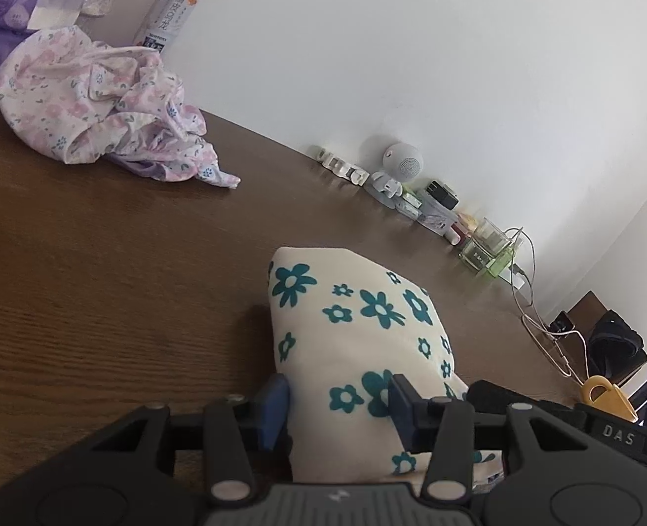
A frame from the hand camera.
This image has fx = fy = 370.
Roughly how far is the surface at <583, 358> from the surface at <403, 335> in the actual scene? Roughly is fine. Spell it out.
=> thirty-eight inches
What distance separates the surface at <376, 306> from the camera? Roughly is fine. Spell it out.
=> eight inches
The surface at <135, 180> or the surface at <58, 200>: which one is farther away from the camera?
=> the surface at <135, 180>
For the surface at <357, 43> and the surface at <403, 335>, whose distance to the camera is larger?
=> the surface at <357, 43>
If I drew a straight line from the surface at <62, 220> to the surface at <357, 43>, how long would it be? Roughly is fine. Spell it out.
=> twenty-three inches
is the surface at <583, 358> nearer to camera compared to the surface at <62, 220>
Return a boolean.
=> false
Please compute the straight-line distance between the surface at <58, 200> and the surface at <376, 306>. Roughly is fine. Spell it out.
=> nine inches
